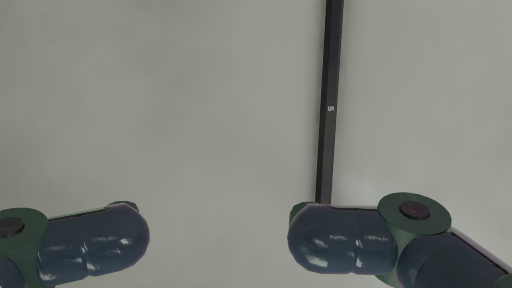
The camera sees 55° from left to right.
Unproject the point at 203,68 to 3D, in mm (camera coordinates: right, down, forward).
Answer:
(-17, -25, 162)

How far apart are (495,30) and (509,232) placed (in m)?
0.077

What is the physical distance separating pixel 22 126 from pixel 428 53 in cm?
13.9

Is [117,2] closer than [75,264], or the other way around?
[75,264]

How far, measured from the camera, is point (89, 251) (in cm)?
7.1

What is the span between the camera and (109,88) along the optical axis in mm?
161

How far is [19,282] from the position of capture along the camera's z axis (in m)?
0.066

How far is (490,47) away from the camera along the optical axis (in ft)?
0.553

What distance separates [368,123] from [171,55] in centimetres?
7.2

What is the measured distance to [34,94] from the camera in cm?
15.9

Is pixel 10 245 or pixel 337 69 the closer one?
pixel 10 245

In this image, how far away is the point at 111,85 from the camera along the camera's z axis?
161mm

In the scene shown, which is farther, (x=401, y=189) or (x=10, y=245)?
(x=401, y=189)

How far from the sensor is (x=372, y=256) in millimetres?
74

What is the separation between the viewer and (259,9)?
0.159 meters

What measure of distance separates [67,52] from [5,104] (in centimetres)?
2.7

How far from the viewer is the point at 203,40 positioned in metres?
0.160

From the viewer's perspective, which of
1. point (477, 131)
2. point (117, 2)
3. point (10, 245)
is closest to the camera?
point (10, 245)

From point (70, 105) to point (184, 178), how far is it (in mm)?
45

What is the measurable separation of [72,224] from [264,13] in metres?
0.108

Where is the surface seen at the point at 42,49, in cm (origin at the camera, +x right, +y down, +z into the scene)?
(-6.9, -3.0, 15.6)

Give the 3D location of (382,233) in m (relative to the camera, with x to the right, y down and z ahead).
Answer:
(0.019, 0.014, 0.074)

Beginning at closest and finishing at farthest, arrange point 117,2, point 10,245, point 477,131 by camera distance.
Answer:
point 10,245 < point 117,2 < point 477,131
